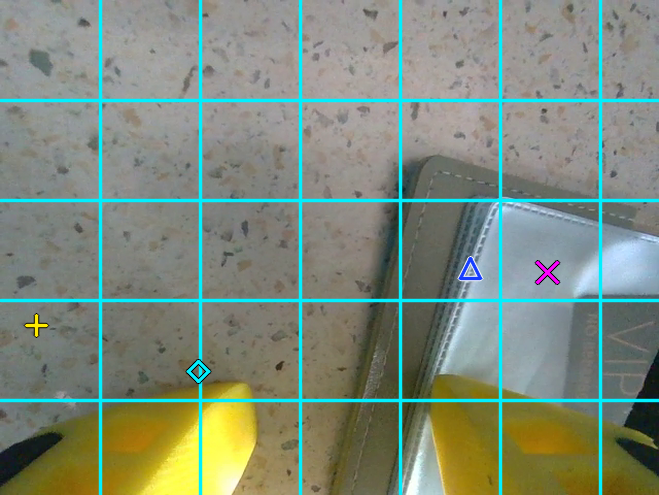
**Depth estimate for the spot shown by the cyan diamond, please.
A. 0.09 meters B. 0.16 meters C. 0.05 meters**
A.

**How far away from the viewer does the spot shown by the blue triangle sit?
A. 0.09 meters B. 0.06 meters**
A.

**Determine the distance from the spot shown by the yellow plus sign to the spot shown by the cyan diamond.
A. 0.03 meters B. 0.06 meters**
A.

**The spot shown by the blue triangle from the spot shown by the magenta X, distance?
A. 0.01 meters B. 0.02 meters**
B.

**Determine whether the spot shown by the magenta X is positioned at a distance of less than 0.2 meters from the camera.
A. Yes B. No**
A.

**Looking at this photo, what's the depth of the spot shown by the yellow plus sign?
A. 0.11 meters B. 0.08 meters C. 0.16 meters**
B.

